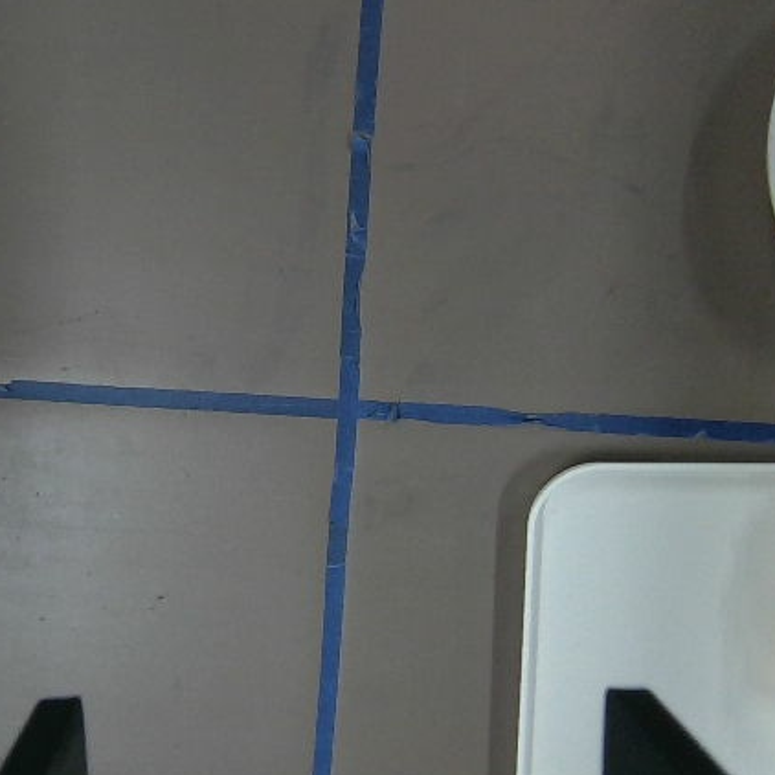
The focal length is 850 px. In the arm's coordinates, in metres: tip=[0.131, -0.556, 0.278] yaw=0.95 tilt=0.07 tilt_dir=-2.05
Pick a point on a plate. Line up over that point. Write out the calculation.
Plate: pixel (669, 573)
Spot straight below the gripper: (337, 449)
Gap right in the image ≈ 0.169 m
Gap up in the image ≈ -0.067 m
Image right, in the arm's axes = (cos(yaw), sin(yaw)) = (cos(0.95), sin(0.95)) = (0.582, 0.813)
Image up, in the arm's axes = (-sin(yaw), cos(yaw)) = (-0.813, 0.582)
Move = gap right · image right + gap up · image up = 0.169 · (0.582, 0.813) + (-0.067) · (-0.813, 0.582) = (0.153, 0.098) m
New position = tip + move = (0.131, -0.556) + (0.153, 0.098) = (0.284, -0.458) m
Distance to move = √(0.153² + 0.098²) = 0.182 m
Already lined up (within 0.02 m)? 0.182 ≥ 0.02, so no
